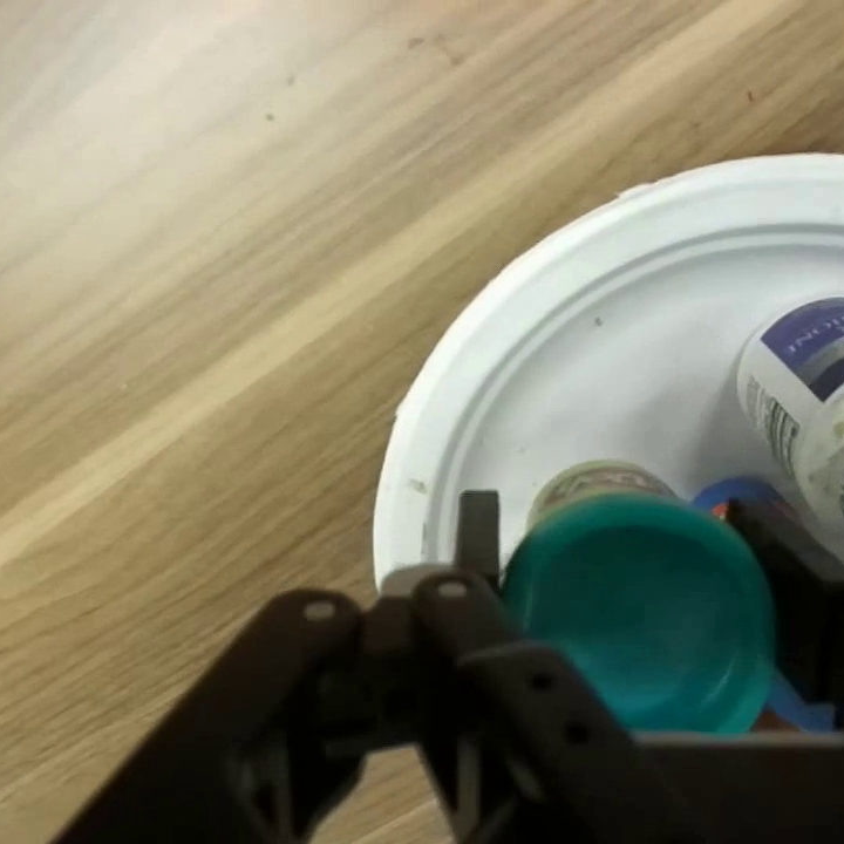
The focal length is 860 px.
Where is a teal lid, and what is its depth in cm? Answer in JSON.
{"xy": [645, 620], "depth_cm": 15.4}
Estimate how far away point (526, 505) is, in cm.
25.7
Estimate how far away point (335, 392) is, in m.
0.248
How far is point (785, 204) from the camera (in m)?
0.207
